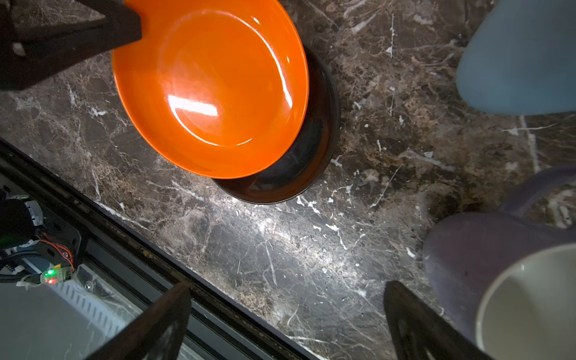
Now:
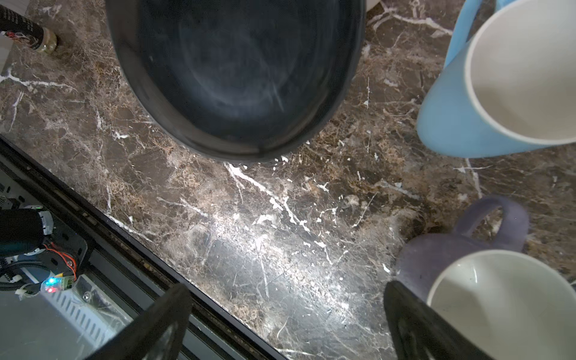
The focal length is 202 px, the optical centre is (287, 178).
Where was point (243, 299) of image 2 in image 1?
[249, 287]
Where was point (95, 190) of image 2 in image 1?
[80, 175]
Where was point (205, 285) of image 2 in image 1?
[207, 273]
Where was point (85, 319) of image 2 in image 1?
[91, 307]
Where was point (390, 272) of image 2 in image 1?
[415, 257]
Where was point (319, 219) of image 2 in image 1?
[330, 199]
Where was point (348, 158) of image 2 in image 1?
[366, 125]
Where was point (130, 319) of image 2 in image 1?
[134, 308]
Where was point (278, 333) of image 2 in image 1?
[288, 321]
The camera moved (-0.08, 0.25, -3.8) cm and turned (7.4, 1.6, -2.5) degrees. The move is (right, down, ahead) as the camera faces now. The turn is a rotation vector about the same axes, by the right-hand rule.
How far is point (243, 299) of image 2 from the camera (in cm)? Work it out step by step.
Same point in image 1: (249, 287)
Lens distortion: small, but non-square pixels can throw off triangulation
Depth by eye ≈ 25.1 cm
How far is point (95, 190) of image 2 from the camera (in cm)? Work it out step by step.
Same point in image 1: (80, 175)
Lens distortion: small
Corrected for the turn = (80, 175) rotated by (-7.4, -1.6, 2.5) degrees = (67, 192)
Shift in x = 67 - 95 = -28 px
Pixels from centre = 67 - 287 = -220 px
Depth = (focal length · move right - pixels from centre · move ahead) / shift = (202 · (-0.08) - (-220) · (-3.8)) / (-28) = (-16.16 - 836) / (-28) = -852.16 / (-28) = 30.4 cm
